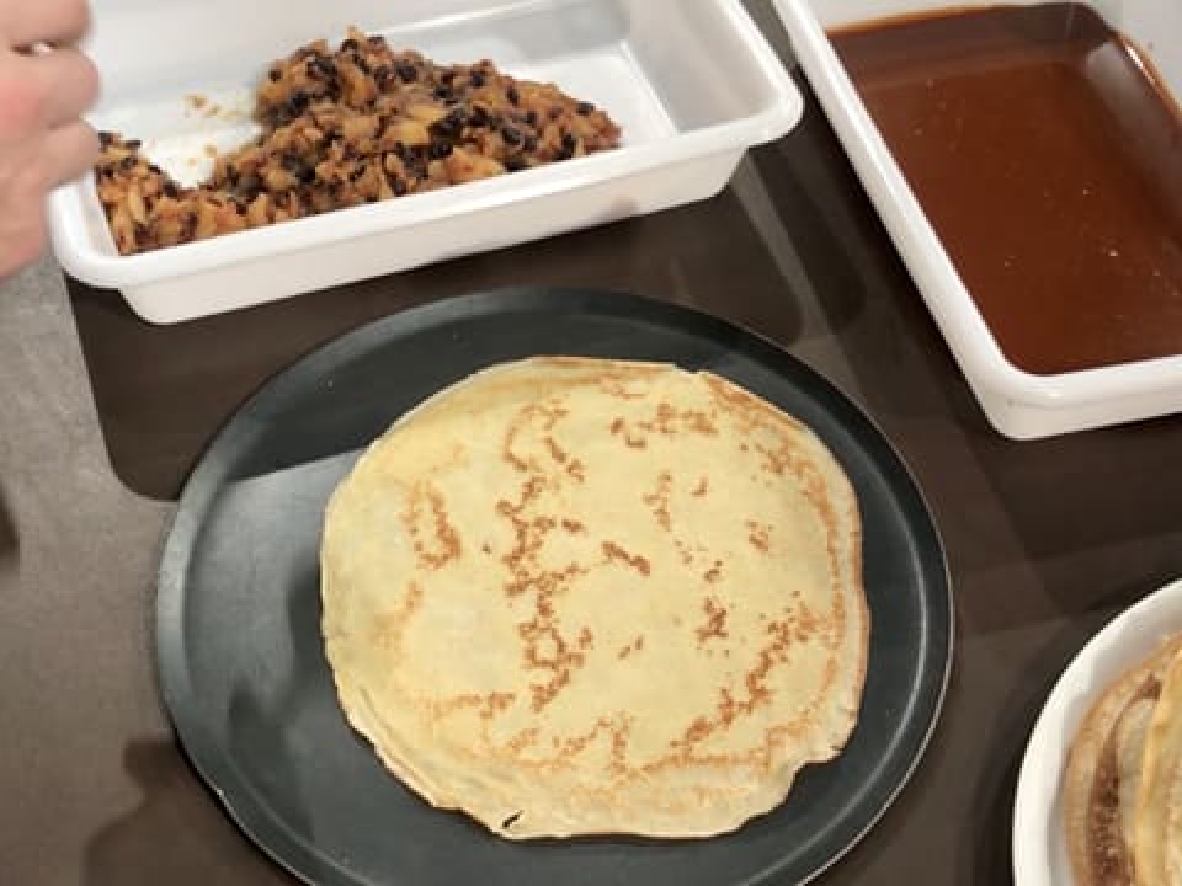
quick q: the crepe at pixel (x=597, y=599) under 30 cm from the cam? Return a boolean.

False

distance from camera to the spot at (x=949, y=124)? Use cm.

93.8 cm

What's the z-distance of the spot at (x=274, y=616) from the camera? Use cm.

76.0 cm

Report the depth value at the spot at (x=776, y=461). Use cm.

81.9 cm

